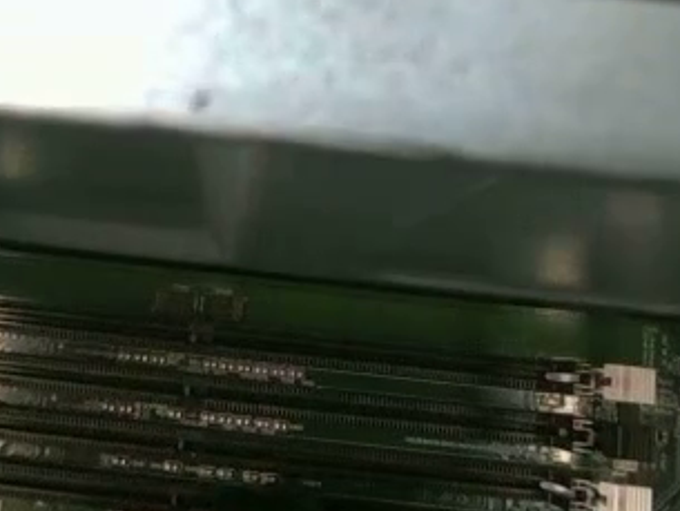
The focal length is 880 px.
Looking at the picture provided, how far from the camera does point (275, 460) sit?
0.176 metres

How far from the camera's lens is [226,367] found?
0.582 ft

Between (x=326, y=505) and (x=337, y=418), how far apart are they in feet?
0.054

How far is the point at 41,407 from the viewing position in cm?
17.2

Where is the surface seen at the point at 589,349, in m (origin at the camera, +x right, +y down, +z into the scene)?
(0.050, 0.019, 0.188)

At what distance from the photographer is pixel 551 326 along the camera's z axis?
0.188m

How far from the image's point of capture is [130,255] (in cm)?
17.5

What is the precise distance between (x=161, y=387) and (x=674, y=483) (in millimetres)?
104

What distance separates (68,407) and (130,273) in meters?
0.029

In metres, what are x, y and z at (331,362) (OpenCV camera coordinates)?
(-0.002, 0.021, 0.180)

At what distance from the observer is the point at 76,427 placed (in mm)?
173

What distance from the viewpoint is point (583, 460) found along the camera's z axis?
17.9 cm

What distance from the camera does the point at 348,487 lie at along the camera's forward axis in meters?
0.177

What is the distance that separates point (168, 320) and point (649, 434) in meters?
0.095

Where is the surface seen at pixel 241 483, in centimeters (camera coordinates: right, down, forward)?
(-2.0, 4.4, 17.5)

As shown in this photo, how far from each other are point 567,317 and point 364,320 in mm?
39

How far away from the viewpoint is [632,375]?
18.2cm
